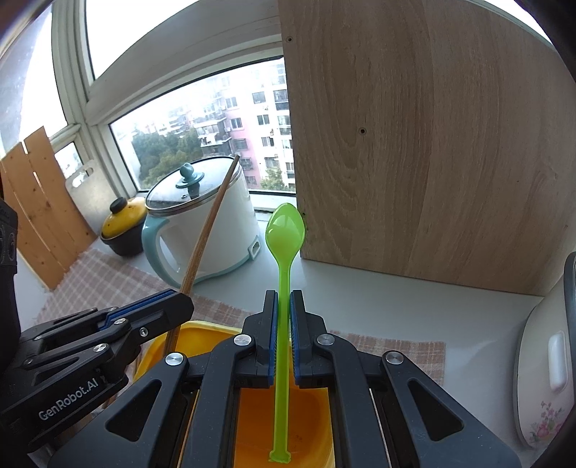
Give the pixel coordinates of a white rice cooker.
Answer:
(547, 367)

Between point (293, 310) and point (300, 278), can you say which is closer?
point (293, 310)

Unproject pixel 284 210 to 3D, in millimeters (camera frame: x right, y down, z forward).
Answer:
(0, -19, 142)

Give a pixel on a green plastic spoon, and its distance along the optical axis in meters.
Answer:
[284, 234], 0.133 meters

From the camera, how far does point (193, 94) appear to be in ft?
1.219

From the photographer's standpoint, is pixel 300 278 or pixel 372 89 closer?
pixel 372 89

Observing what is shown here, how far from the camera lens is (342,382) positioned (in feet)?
0.185

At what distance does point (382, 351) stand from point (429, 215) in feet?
0.594

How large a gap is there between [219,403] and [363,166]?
26.3 cm

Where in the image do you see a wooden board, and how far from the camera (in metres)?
(425, 144), 0.196 metres

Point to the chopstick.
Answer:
(209, 227)

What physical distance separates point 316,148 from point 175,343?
252 mm

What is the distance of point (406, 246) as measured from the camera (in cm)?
27.7

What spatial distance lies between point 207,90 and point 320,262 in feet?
1.330

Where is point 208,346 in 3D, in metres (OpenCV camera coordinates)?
(-0.063, 0.089, 0.161)

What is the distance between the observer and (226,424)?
0.137ft

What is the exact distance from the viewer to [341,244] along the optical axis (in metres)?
0.321

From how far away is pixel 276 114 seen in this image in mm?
366

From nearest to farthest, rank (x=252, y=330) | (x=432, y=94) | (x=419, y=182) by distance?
(x=252, y=330)
(x=432, y=94)
(x=419, y=182)

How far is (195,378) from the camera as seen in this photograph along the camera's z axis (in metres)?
0.062

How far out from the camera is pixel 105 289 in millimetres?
371
